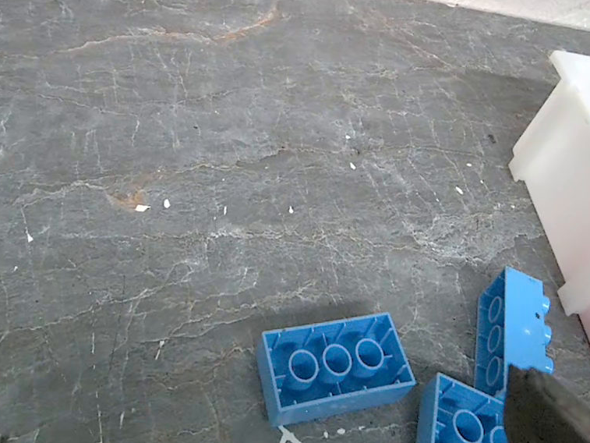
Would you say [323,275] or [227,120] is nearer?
[323,275]

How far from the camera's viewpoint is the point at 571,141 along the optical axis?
323 mm

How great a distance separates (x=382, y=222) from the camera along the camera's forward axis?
1.071 ft

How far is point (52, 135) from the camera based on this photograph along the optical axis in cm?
30.4

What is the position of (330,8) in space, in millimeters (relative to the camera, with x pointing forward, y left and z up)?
(446, -31, 178)

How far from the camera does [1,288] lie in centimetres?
25.1

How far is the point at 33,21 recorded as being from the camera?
1.163ft

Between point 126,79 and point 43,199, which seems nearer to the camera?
point 43,199

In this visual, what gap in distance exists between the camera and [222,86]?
360 mm

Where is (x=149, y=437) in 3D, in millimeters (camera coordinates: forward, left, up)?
(235, 62, -82)

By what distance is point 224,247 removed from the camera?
0.958 ft

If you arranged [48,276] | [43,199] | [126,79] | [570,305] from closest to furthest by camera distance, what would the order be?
[48,276], [43,199], [570,305], [126,79]

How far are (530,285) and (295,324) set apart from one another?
4.76 inches

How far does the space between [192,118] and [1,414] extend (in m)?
0.185

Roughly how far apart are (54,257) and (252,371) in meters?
0.112

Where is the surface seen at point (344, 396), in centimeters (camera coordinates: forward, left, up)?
(24.1, -2.0, -6.6)

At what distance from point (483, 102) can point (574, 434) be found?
37.3 cm

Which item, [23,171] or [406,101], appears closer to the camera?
[23,171]

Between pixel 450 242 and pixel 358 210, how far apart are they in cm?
5.8

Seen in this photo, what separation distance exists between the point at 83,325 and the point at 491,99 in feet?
1.104

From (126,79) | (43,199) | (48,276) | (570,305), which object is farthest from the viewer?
(126,79)

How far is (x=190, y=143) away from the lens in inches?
12.79

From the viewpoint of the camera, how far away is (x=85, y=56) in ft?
1.136
